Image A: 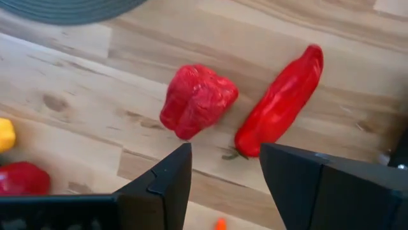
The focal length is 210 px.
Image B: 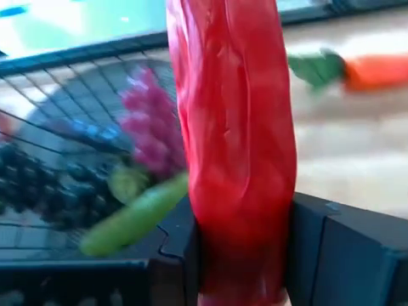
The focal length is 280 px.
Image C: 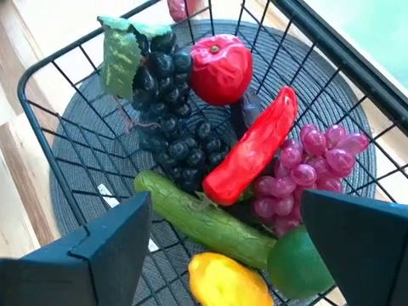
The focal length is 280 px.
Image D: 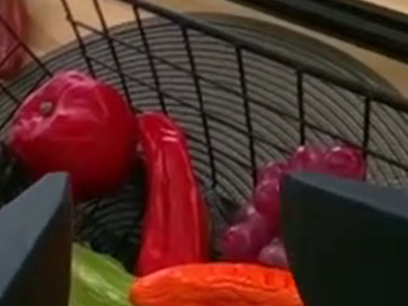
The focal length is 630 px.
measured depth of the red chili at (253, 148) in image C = 245 mm
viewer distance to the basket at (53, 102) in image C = 349 mm
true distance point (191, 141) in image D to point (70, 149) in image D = 102 mm
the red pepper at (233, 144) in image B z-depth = 74 mm
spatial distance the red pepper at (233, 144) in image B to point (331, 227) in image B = 31 mm
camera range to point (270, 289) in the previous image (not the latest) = 271 mm
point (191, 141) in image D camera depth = 393 mm
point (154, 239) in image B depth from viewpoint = 65 mm
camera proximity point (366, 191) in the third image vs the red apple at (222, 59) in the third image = the red apple at (222, 59) in the third image
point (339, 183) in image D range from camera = 96 mm
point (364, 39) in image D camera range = 388 mm
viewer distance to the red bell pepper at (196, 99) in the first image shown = 180 mm
